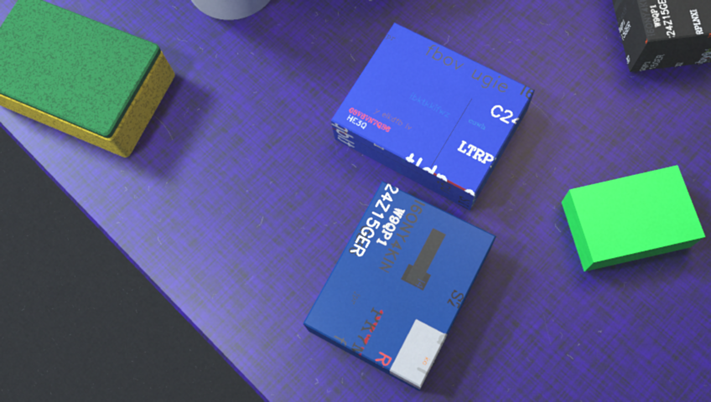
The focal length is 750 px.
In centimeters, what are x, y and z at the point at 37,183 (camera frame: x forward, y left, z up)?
(120.6, 51.0, 2.8)

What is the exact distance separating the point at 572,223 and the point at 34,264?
38.30 inches

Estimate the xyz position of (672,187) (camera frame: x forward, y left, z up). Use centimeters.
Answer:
(40.3, -17.0, 0.7)

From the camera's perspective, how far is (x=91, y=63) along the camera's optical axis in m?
0.43

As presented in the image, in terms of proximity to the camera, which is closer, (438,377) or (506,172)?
(438,377)

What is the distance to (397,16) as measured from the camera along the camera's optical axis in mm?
470

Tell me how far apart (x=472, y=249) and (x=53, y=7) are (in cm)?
28.3

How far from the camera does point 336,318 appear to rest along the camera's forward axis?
38.4 centimetres

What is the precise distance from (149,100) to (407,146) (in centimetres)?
15.7

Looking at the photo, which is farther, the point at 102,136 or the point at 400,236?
the point at 102,136

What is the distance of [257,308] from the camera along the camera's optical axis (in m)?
0.42

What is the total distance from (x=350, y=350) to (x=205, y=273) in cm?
9.8

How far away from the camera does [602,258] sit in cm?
39.3

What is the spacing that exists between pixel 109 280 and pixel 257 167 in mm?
786

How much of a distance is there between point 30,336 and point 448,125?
3.038ft

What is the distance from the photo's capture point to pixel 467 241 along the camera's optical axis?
1.288 ft

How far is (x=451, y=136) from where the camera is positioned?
412 mm

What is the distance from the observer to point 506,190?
0.43 metres

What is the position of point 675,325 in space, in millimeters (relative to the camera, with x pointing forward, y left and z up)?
(401, -170, -66)

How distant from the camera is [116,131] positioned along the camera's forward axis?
424 millimetres
